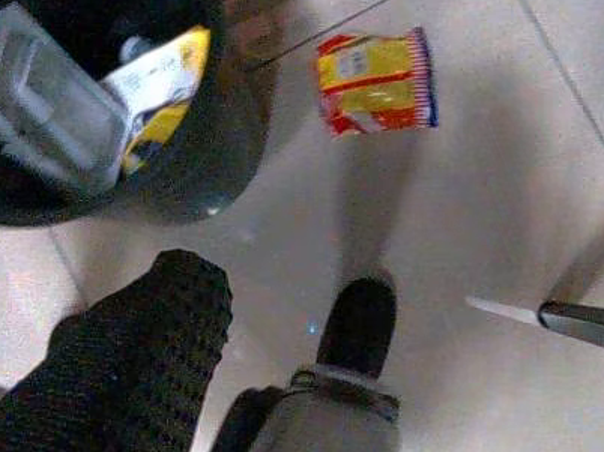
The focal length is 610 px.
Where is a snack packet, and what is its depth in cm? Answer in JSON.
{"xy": [371, 78], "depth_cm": 59.2}
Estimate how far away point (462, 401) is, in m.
0.607
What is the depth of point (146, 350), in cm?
7.3
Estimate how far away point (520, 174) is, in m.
0.615
